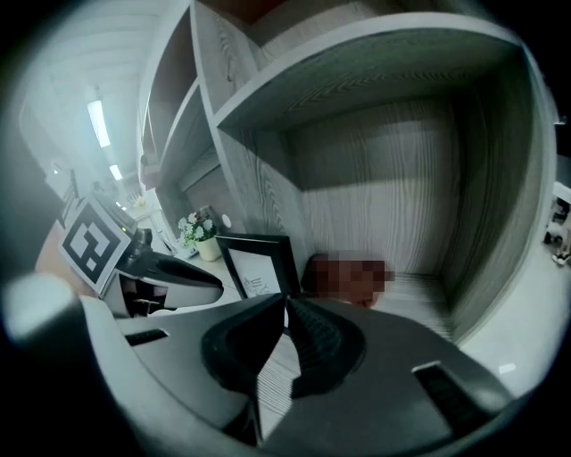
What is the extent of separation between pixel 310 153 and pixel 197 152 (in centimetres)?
30.3

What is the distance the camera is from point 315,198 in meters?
0.231

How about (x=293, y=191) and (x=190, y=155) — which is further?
(x=190, y=155)

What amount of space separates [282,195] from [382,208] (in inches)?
6.02

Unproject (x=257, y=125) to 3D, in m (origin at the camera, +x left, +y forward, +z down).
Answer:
(0.034, 0.135, -0.118)

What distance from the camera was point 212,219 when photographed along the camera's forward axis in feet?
1.562

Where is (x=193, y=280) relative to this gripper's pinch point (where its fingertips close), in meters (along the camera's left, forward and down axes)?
(0.104, 0.029, 0.013)

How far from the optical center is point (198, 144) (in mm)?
250

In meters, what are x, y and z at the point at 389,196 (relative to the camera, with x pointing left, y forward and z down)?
(-0.151, 0.166, -0.042)

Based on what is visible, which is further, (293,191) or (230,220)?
(230,220)

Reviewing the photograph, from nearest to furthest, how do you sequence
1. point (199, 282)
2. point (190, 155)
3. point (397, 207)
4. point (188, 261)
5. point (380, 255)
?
point (199, 282) → point (397, 207) → point (380, 255) → point (190, 155) → point (188, 261)

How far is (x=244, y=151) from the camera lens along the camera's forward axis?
135 millimetres

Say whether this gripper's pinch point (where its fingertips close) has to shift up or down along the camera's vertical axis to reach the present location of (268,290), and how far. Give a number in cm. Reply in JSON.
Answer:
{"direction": "down", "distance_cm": 2.6}

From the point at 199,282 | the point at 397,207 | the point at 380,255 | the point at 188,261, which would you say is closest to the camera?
the point at 199,282

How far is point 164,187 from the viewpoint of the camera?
493 millimetres

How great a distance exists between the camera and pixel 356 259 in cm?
23.7

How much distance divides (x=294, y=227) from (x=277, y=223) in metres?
0.045

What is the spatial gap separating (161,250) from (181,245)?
1.261m

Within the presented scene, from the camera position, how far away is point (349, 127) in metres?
0.153

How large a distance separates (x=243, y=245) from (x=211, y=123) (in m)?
0.132

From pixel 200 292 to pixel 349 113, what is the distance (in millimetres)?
299

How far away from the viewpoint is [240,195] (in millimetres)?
133

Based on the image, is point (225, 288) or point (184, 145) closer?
point (184, 145)

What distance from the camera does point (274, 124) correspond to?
0.489 feet

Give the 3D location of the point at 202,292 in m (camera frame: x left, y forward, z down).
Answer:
(0.099, 0.136, 0.080)

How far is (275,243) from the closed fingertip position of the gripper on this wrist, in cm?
3.9

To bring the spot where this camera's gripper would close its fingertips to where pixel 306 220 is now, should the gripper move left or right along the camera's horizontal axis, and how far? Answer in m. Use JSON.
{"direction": "right", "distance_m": 0.046}
